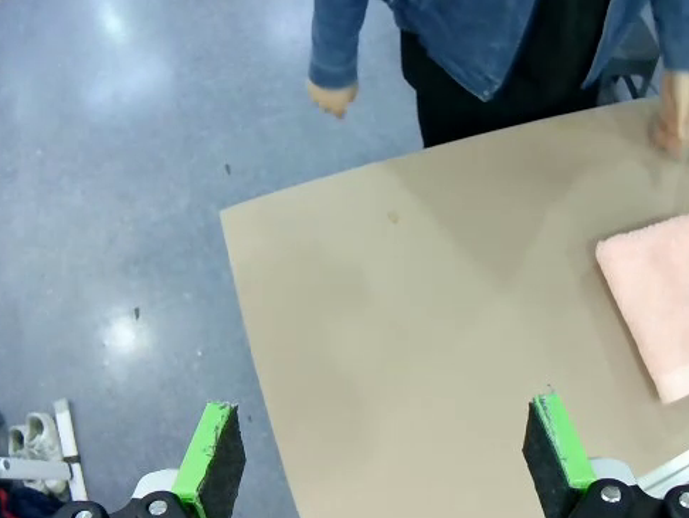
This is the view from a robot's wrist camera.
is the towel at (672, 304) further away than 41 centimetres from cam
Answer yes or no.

yes

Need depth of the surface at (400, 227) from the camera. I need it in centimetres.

I'd estimate 77.2 centimetres.

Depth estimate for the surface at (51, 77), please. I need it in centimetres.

Close to 219.5 centimetres.

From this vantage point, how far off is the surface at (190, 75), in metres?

Looks like 2.084 metres.

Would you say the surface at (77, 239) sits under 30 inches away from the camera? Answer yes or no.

no

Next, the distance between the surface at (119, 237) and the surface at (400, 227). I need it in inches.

I get 54.8 inches.

